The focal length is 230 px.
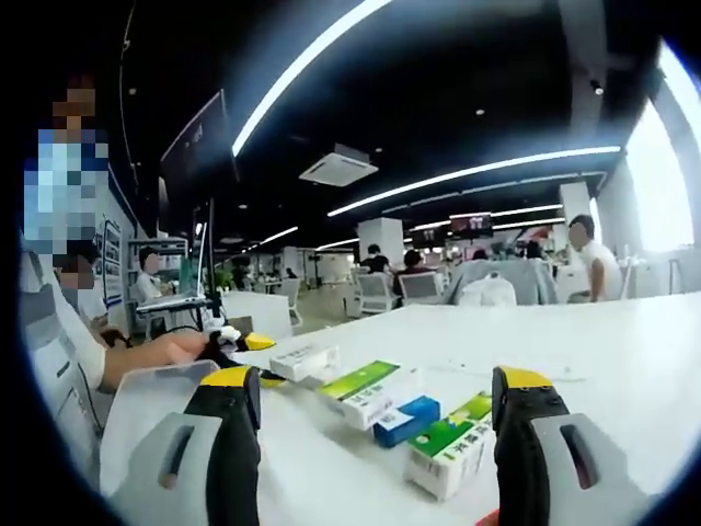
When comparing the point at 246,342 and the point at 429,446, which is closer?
the point at 429,446

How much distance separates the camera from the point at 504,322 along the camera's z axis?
24.73 inches

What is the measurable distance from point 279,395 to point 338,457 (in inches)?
7.22

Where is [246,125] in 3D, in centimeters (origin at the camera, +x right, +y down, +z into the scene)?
(-136.0, -153.7, 191.4)

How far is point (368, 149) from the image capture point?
321.0 cm

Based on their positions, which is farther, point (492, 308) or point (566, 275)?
point (566, 275)

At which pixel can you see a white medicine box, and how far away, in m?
(303, 361), 0.347 m

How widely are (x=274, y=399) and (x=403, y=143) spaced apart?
349.8cm

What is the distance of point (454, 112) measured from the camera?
7.621 feet

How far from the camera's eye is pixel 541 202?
4308mm

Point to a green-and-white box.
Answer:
(368, 392)

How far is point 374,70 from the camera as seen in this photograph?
5.476ft

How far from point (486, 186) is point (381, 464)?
567.8 centimetres

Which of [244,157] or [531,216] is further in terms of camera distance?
[531,216]

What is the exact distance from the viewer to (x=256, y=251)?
16.372 ft

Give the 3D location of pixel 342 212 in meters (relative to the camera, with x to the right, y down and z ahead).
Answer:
(-0.675, -1.241, 5.135)

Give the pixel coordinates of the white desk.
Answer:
(613,351)

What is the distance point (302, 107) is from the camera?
2096mm

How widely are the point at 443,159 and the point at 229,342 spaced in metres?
4.022

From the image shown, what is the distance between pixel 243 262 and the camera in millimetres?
4868

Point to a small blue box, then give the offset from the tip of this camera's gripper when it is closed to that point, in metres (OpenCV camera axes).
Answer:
[406, 420], offset (0.026, 0.111, 0.084)
